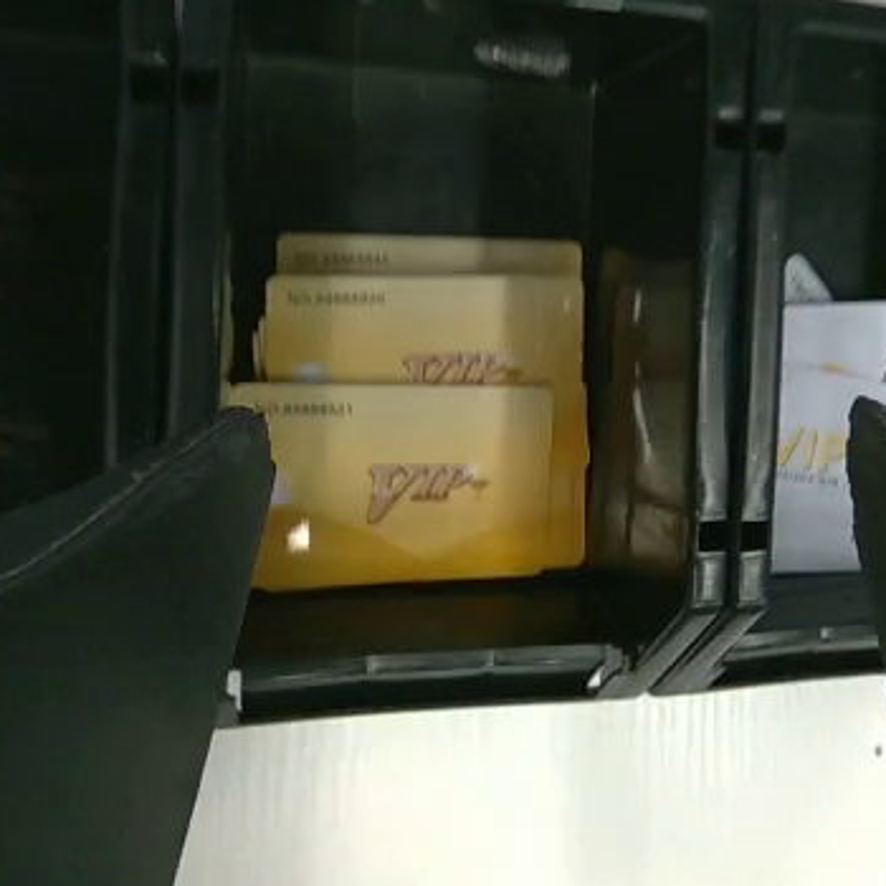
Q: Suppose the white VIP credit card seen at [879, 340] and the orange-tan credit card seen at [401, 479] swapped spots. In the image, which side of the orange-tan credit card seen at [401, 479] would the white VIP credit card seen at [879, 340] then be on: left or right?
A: left
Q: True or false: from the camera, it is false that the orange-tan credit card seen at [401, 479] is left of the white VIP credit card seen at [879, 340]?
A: false
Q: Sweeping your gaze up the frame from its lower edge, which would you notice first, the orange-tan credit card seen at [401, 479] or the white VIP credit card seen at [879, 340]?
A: the orange-tan credit card
